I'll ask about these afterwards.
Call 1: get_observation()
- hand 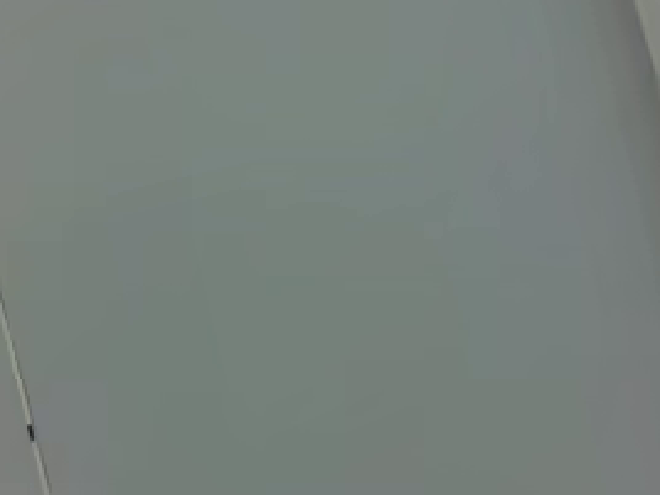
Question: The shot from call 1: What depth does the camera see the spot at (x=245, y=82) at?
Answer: 28.6 inches

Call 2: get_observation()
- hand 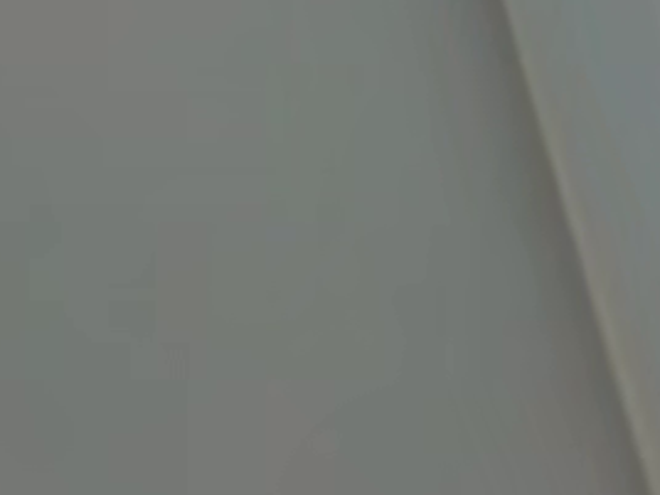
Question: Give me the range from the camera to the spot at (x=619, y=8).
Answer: 27.9 inches

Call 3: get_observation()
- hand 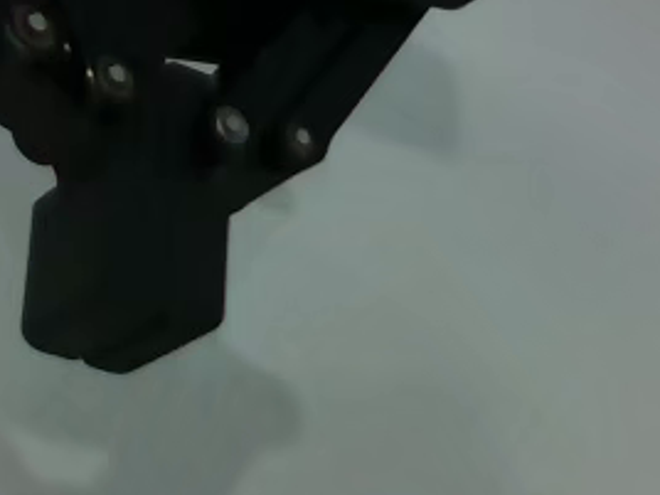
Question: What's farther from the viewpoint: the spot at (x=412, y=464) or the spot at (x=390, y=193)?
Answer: the spot at (x=390, y=193)

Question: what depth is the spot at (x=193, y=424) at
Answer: 12.1 inches

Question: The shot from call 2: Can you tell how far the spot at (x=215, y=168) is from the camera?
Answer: 28.3 inches

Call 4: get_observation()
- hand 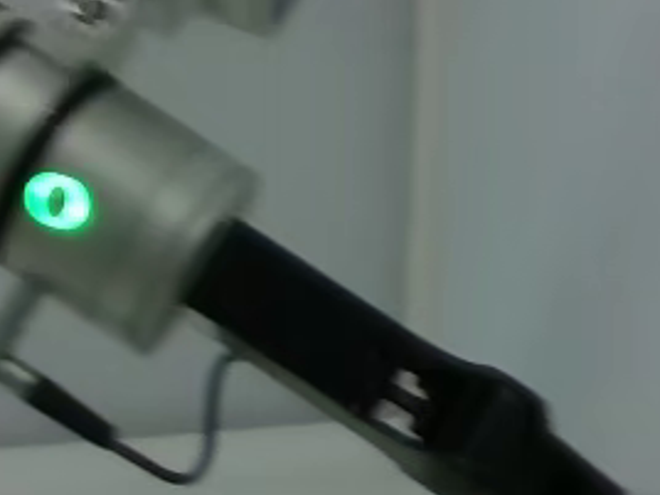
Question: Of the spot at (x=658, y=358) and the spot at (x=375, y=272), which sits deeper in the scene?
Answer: the spot at (x=375, y=272)

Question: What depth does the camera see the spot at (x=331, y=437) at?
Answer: 35.6 inches

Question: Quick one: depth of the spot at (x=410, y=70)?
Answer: 36.3 inches

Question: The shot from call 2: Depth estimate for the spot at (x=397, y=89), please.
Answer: 29.4 inches

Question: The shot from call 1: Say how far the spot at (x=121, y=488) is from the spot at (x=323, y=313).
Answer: 5.1 inches

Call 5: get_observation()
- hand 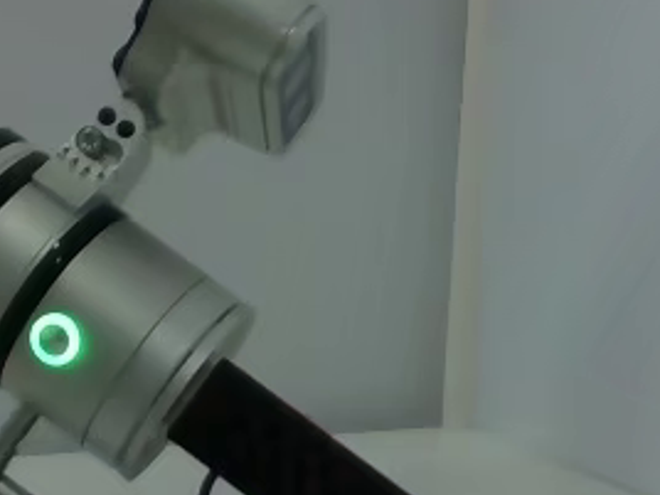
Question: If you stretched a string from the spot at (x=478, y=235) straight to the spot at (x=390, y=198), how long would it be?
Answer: 2.4 inches

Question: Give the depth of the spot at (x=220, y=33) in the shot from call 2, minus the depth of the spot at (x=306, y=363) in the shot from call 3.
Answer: 15.0 inches

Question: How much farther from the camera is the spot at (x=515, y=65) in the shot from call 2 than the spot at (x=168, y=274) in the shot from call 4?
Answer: 15.7 inches

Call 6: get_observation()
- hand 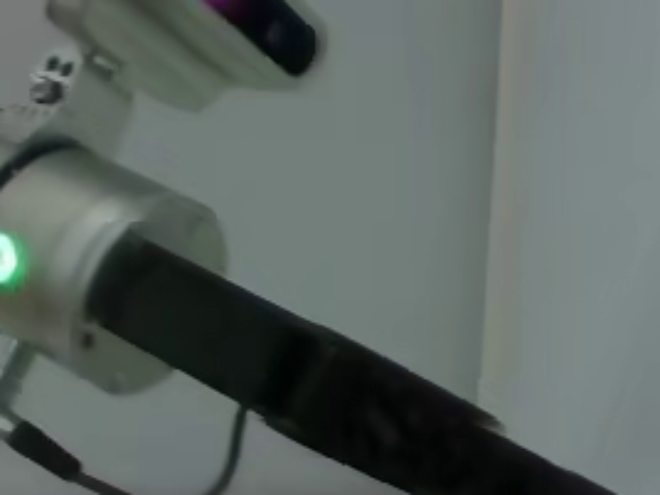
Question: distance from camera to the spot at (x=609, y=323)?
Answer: 33.1 inches

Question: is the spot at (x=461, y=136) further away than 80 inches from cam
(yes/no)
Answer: no

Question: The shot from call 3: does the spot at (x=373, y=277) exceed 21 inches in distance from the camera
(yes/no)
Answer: no

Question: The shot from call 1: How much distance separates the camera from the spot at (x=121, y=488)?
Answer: 27.5 inches

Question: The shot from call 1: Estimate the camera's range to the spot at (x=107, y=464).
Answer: 27.4 inches

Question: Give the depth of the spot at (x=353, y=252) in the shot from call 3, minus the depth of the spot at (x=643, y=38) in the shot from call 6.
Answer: -17.0 inches

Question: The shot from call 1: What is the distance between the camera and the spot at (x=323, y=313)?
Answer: 28.5 inches

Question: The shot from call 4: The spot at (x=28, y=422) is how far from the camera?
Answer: 32.8 inches

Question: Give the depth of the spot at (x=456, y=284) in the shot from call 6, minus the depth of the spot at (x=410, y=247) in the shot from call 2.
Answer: 6.8 inches

